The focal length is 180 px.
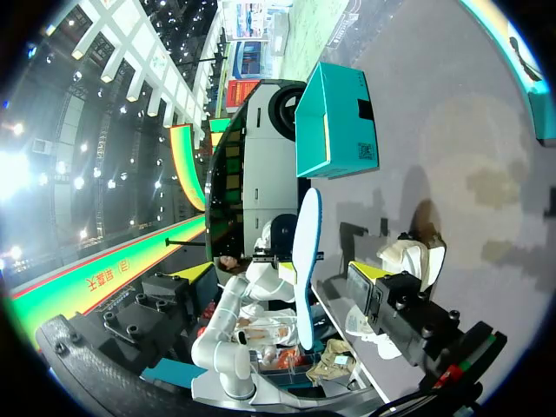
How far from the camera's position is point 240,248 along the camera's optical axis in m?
2.75

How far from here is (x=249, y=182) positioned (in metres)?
2.64

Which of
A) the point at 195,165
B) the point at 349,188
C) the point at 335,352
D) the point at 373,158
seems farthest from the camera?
the point at 195,165

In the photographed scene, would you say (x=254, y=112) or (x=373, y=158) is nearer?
(x=373, y=158)

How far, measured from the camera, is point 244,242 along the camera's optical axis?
267.7 centimetres

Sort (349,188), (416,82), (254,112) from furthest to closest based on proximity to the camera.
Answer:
(254,112) → (349,188) → (416,82)

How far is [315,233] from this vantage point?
204 mm

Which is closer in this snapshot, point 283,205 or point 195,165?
point 283,205

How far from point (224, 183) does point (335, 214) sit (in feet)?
7.43

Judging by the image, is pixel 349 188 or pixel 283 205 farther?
pixel 283 205

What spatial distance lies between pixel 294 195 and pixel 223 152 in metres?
1.26

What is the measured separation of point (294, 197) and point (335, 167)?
2.30 meters

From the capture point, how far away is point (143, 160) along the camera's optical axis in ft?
16.61

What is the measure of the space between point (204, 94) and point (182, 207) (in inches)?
188.10

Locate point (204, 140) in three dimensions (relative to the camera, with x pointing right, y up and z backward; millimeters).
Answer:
(-2973, 2297, -6390)

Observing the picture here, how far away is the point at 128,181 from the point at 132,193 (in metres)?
0.44

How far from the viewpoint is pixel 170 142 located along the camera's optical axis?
19.649 feet

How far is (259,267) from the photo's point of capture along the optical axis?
0.48m

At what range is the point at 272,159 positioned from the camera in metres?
2.68

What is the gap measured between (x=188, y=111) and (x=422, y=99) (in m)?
8.10

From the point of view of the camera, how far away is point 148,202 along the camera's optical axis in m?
5.36

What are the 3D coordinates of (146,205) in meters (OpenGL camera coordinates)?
(-4.803, -0.191, -5.250)

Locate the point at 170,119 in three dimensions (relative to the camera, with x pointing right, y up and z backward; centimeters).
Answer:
(-435.5, 315.5, -576.4)
